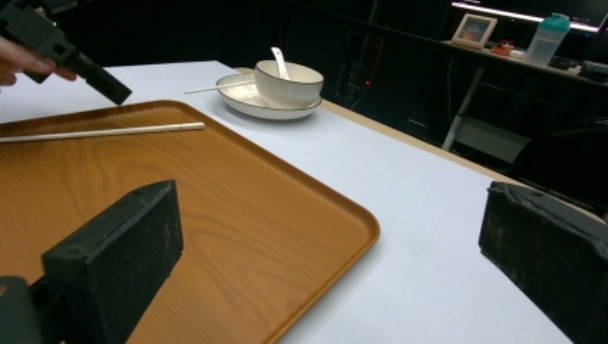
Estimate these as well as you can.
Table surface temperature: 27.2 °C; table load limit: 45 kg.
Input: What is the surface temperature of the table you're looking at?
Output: 27.2 °C
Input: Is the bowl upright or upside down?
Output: The bowl is upright, with a spoon resting in it.
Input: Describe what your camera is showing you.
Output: A brown wood-grain tray with a chopstick on it sits on a white table, near a stacked bowl and plate with a white spoon, while black gripper jaws frame the view and a hand holds a black device at the left.
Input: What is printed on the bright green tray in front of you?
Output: The tray is brown, with a wood-grain pattern.
Input: Please determine how far apart the surface at (462, 85) and the chopstick at (108, 132) are. Report lengths in inches. Number only.
Output: 80.9
